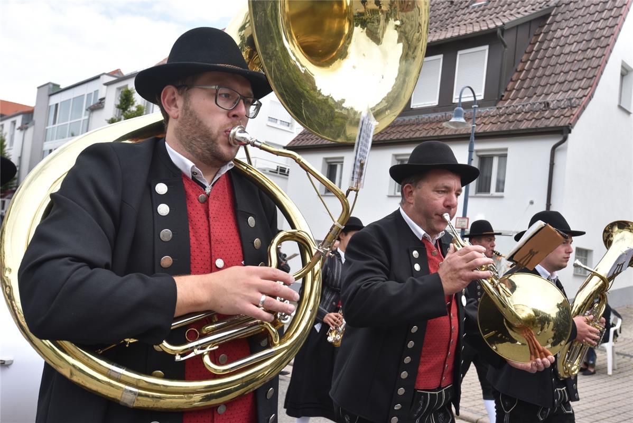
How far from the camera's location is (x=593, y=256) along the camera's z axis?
15453 mm

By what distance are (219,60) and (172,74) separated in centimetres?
17

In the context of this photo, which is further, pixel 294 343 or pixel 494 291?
pixel 494 291

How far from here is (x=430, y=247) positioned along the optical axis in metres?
3.24

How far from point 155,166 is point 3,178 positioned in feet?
7.06

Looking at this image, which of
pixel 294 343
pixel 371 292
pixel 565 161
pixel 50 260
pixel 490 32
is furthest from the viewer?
pixel 490 32

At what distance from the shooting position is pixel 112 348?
1.73 m

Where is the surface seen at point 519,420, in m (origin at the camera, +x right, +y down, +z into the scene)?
(1.40, 1.44, 3.93)

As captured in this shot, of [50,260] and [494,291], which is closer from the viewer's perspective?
[50,260]

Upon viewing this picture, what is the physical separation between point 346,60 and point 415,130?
15466 mm

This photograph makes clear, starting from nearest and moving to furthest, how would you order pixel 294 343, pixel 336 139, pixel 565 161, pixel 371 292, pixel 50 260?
pixel 50 260
pixel 294 343
pixel 336 139
pixel 371 292
pixel 565 161

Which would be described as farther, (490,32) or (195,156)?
(490,32)

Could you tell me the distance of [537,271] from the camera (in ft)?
14.2

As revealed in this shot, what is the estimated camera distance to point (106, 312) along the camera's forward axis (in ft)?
4.80

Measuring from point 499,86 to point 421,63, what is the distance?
48.3ft

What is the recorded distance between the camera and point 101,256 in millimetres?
1581

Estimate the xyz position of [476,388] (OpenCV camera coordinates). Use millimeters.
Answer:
(2343, 2583, 8312)

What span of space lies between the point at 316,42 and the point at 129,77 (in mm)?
31868

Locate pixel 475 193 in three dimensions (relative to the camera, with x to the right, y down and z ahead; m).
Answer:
(4.51, -0.50, 16.11)

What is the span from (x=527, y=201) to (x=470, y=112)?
3.52m

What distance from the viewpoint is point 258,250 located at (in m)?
2.06

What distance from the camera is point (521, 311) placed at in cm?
295

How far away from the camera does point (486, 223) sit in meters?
7.11
